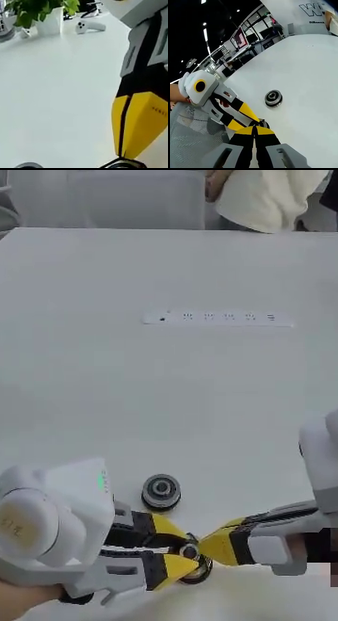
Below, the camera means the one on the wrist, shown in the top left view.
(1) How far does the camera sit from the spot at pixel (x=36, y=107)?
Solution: about 26.4 centimeters
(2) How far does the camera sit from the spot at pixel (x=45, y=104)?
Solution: about 26.8 centimeters
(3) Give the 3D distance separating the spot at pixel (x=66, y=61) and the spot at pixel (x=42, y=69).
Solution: about 6.3 centimeters
